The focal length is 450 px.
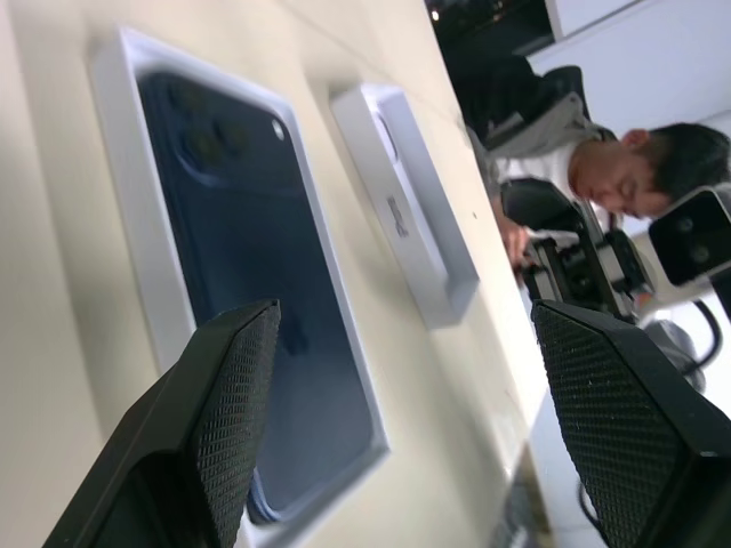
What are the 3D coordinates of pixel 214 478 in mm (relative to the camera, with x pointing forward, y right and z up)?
(64, -22, -30)

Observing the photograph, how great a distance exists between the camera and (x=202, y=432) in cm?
6.1

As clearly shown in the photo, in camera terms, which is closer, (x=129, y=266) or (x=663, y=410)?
(x=663, y=410)

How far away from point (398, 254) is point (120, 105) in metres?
0.237

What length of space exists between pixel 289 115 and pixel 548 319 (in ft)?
0.589

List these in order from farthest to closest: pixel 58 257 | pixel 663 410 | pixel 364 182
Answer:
pixel 364 182 > pixel 58 257 > pixel 663 410

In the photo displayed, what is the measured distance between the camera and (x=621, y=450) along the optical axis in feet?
0.223

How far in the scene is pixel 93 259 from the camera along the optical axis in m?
0.142

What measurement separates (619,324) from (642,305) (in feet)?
0.645

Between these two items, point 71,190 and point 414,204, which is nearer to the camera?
point 71,190

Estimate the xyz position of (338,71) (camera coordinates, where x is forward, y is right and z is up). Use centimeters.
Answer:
(37.0, -2.2, 16.9)

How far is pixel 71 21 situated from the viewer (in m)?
0.161

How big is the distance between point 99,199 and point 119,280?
0.095 feet

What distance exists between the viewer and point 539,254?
26.8 cm

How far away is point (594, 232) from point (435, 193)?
0.182 m

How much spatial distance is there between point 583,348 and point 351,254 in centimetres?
22.7

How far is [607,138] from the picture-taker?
990mm

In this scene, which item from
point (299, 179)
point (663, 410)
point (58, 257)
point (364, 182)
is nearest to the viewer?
point (663, 410)

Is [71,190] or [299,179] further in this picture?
[299,179]

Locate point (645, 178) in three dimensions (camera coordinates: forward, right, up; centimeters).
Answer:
(93.4, 59.0, 20.3)

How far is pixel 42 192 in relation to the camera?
0.446 feet

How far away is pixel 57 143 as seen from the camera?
145 mm

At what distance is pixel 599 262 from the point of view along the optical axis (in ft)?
0.811
